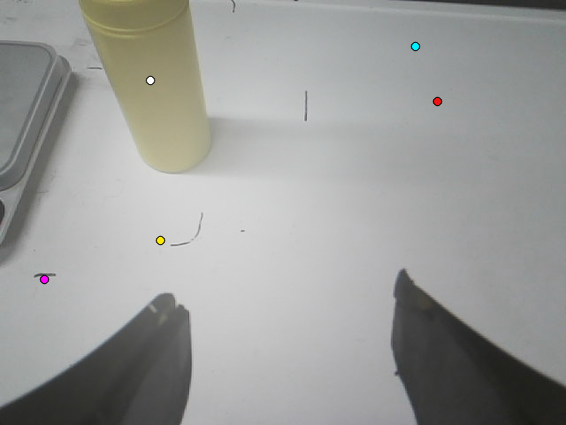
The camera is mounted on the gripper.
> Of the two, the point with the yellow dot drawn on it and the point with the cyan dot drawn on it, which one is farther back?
point with the cyan dot drawn on it
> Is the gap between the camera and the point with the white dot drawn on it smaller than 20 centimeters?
no
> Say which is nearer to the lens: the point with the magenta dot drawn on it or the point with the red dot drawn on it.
point with the magenta dot drawn on it
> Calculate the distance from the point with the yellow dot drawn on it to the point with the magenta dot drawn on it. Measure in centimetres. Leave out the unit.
8.6
